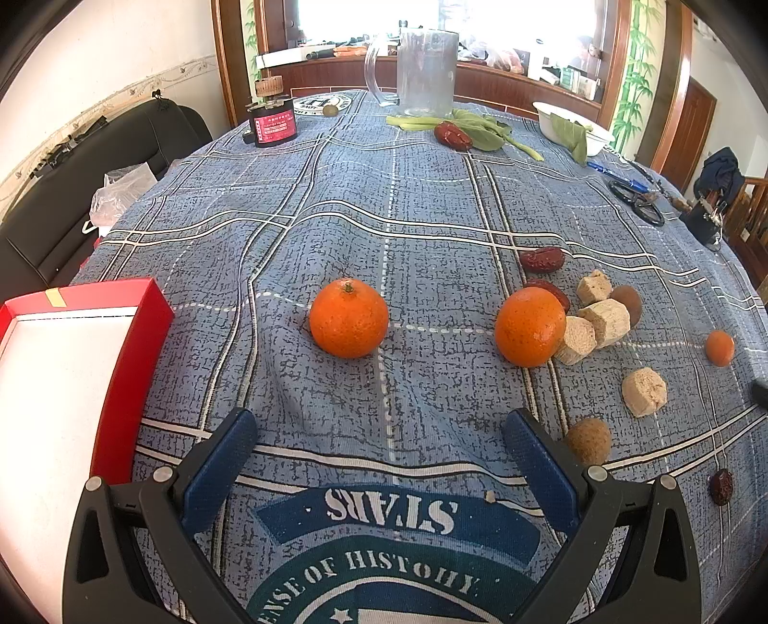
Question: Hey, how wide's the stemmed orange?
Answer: 3.1 cm

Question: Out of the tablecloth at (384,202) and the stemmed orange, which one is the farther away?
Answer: the tablecloth

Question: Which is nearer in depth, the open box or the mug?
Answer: the open box

